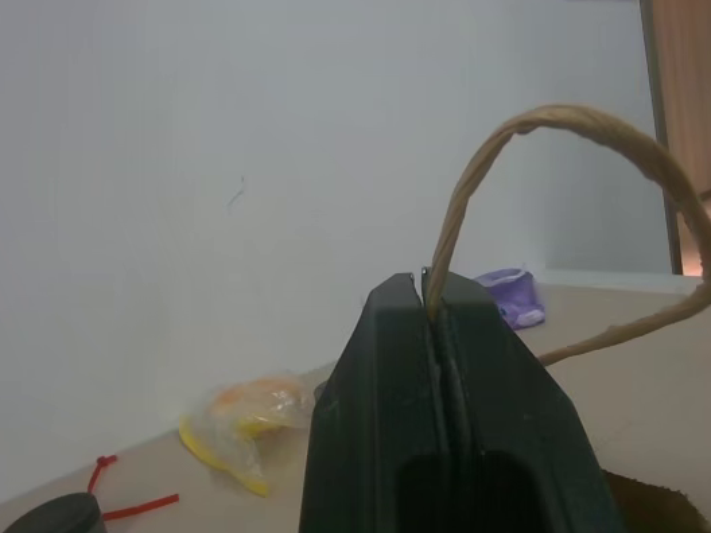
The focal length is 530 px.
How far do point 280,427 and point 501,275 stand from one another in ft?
1.26

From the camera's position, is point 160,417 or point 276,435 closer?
point 276,435

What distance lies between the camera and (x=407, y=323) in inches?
2.87

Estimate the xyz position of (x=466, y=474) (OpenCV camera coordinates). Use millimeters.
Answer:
(13, 24, 60)

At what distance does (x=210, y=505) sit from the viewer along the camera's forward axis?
0.45 metres

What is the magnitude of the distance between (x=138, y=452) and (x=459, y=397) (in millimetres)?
604

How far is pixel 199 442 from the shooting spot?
529 millimetres

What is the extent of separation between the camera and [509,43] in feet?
2.85

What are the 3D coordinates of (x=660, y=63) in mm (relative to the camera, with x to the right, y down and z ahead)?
(684, -456, 1146)

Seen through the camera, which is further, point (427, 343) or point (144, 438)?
point (144, 438)

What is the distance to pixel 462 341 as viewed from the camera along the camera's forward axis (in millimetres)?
69

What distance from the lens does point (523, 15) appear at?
0.88 metres

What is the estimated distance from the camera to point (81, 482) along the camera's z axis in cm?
54.2

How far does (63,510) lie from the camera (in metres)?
0.44

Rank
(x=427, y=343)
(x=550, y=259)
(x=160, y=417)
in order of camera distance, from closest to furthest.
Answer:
(x=427, y=343) → (x=160, y=417) → (x=550, y=259)

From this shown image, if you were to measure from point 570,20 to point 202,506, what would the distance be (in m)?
0.98

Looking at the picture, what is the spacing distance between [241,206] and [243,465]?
1.050ft

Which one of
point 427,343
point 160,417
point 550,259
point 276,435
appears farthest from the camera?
point 550,259

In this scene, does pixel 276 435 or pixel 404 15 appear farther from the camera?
pixel 404 15

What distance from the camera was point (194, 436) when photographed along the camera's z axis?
541 millimetres

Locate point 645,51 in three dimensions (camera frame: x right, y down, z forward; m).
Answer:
(0.614, -0.456, 1.083)

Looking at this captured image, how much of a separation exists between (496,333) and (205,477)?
0.49 meters

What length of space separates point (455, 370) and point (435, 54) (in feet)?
2.68
